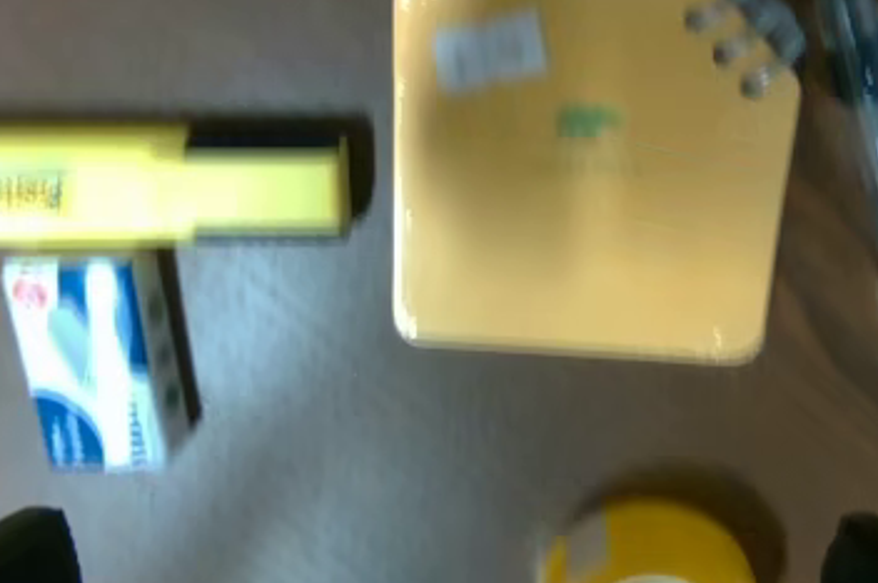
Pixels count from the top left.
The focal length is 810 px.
Q1. Which image half, left or right, should the arm drop a lid in so it shares a side with the yellow spiral-bound notebook?
A) right
B) left
A1. A)

Q2. Is there more horizontal room between the yellow spiral-bound notebook and the right edge of the photo than between it and the left edge?
A) no
B) yes
A2. A)

